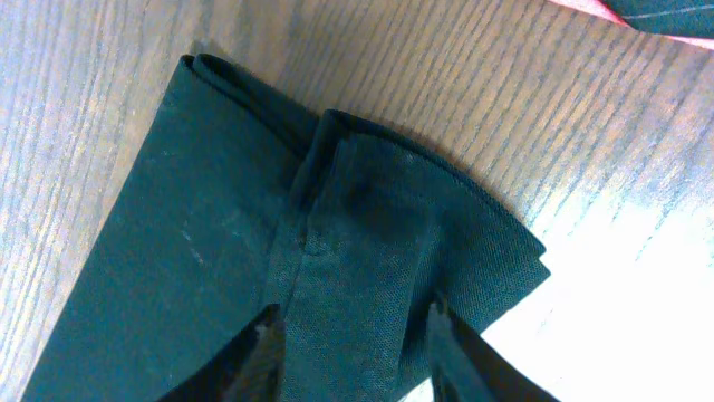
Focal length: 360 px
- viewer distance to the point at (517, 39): 0.128 m
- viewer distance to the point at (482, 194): 0.138 m
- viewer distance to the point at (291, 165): 0.155 m
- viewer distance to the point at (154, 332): 0.193 m
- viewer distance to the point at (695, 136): 0.118 m
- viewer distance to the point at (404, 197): 0.145 m
